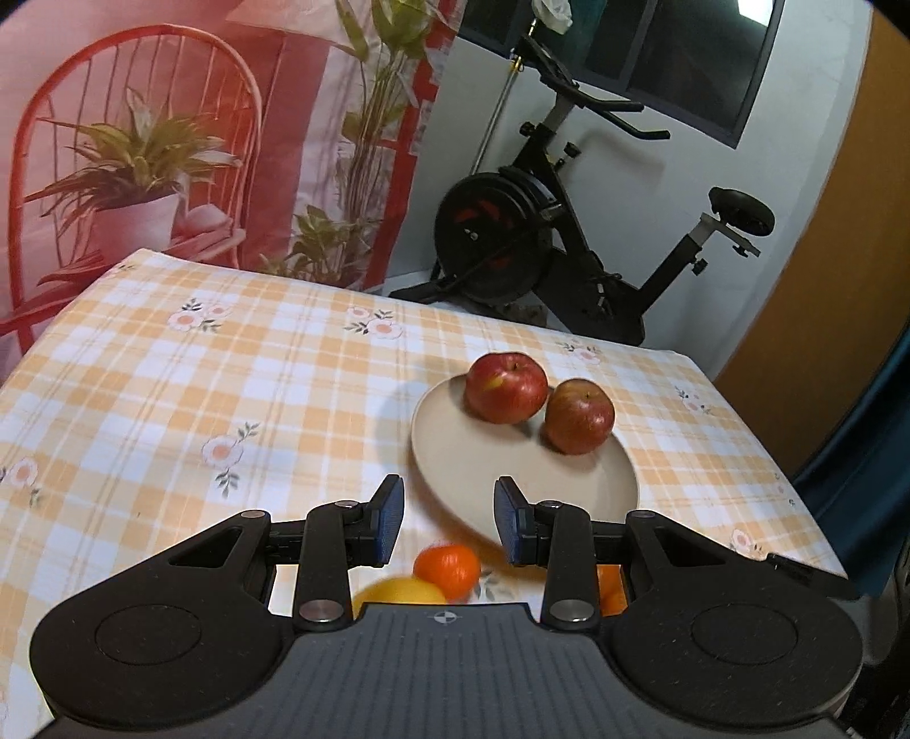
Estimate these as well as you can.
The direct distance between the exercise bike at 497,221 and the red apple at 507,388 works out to one thousand one hundred seventy-one millimetres.
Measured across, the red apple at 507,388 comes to seventy millimetres.
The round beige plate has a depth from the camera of three hundred thirty-seven millimetres.
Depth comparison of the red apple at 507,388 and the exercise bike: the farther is the exercise bike.
